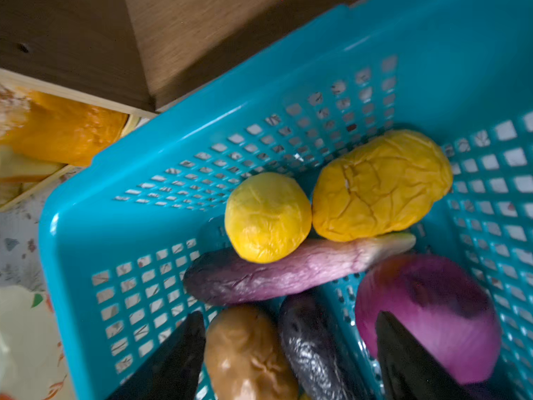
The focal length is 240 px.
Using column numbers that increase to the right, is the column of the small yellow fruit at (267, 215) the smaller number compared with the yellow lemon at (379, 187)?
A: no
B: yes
B
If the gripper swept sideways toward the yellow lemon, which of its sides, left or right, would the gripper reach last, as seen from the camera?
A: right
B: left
A
